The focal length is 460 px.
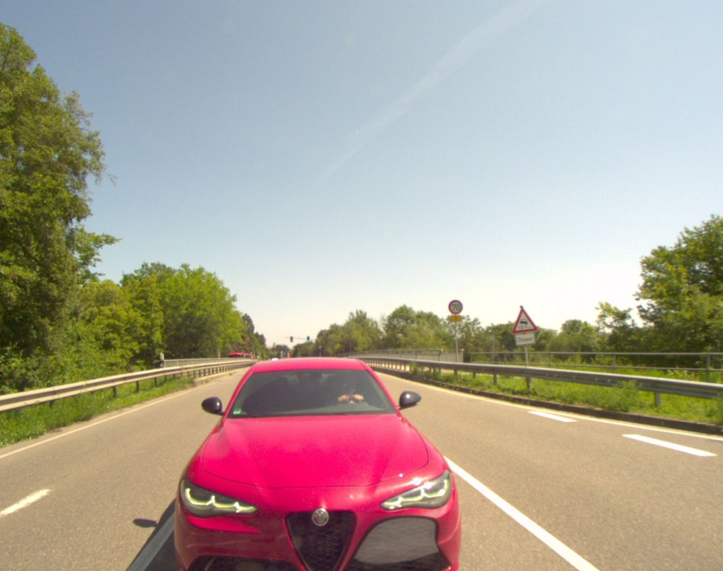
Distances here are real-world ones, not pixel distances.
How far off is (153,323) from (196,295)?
11260 millimetres

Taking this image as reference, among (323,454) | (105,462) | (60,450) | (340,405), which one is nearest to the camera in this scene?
(323,454)

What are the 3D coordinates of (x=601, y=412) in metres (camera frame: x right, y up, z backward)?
(5.08, -2.79, -10.33)

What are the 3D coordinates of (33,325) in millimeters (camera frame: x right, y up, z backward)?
(-10375, -1209, -13436)

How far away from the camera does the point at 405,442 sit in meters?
3.90

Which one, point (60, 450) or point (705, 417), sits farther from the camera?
point (705, 417)

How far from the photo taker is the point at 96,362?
16193 millimetres

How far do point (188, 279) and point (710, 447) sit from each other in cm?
6278

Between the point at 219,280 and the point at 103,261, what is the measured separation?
47583mm

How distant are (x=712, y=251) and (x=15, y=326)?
3475 centimetres

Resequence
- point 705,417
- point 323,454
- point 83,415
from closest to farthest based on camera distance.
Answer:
point 323,454 < point 705,417 < point 83,415

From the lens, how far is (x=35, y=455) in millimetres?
6946

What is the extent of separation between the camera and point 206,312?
60.2 metres

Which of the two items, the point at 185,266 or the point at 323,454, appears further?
the point at 185,266

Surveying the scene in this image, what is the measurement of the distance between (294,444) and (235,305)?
208 feet

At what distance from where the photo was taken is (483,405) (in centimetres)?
1312

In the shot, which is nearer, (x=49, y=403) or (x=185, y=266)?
(x=49, y=403)

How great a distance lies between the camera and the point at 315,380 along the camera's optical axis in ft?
14.4

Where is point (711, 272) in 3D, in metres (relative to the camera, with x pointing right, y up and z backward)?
(21.79, 0.48, -32.49)

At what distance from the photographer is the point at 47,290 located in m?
14.1

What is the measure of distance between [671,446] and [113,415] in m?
12.3

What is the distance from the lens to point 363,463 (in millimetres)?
2974

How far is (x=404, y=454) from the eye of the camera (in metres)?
3.29
